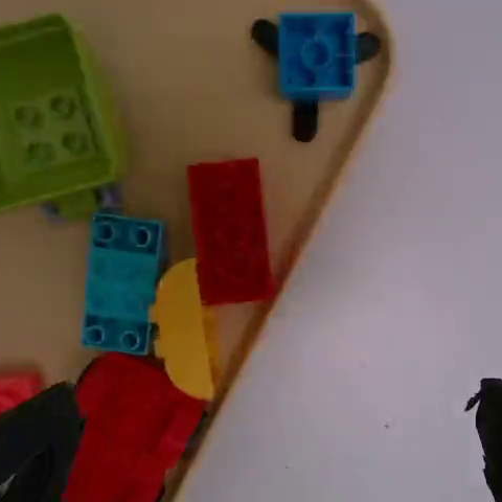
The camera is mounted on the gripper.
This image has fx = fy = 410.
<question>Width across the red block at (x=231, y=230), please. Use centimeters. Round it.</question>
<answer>Around 3 cm across.</answer>
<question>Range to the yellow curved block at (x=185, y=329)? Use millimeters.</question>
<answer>Somewhere near 182 mm.</answer>
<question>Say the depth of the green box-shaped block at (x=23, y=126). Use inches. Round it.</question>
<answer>Estimated at 7 in.</answer>
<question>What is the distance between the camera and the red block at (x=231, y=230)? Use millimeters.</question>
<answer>Maybe 186 mm.</answer>
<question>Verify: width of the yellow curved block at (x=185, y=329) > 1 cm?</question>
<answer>yes</answer>
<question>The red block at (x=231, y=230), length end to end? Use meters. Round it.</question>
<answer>0.06 m or so.</answer>
